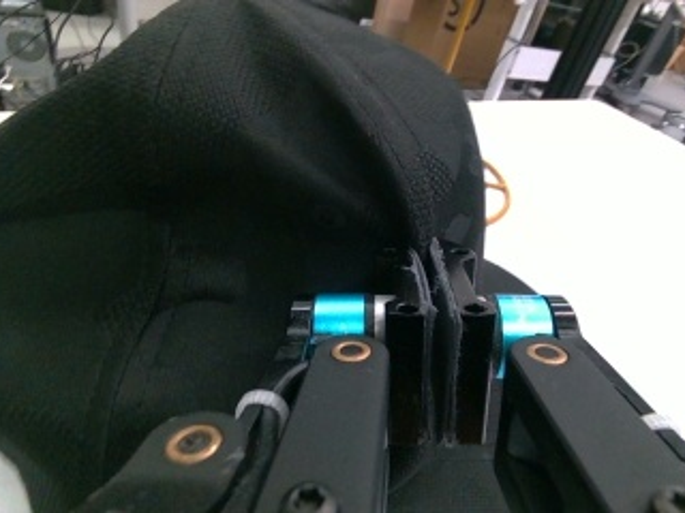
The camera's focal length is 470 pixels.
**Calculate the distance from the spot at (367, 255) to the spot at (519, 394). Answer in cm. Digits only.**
6.1

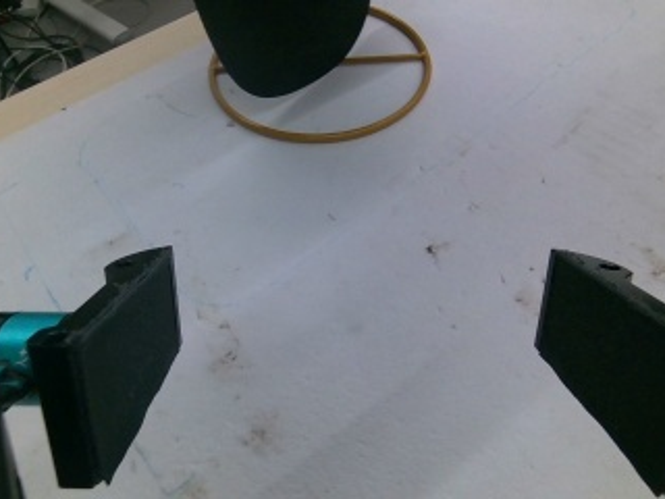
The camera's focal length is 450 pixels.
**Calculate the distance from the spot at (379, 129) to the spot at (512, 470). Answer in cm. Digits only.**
20.6

